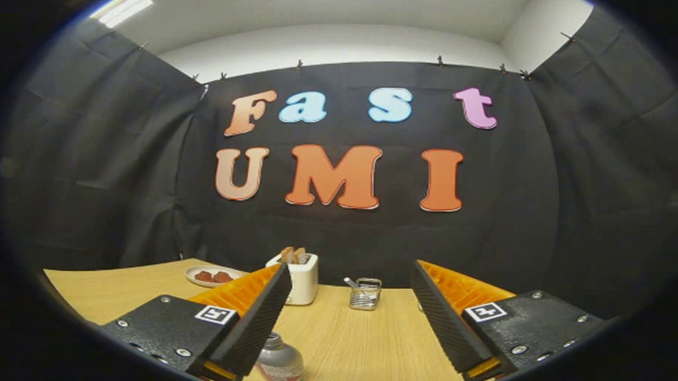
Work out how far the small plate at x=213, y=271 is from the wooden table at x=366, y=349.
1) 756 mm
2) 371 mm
1
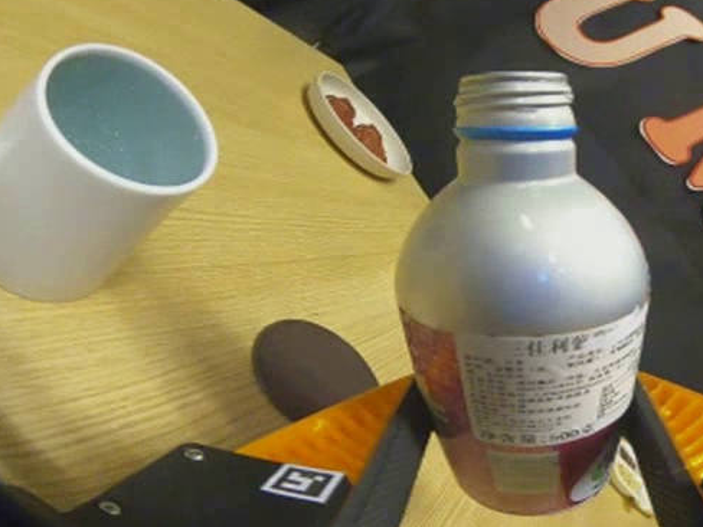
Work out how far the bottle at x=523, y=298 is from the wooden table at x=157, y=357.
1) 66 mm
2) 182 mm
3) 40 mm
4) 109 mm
2
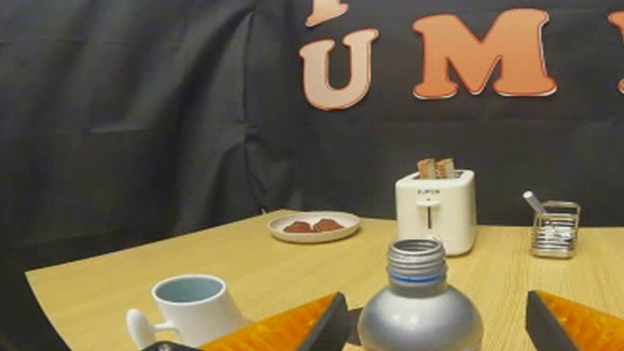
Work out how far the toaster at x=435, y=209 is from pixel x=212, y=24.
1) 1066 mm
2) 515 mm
1
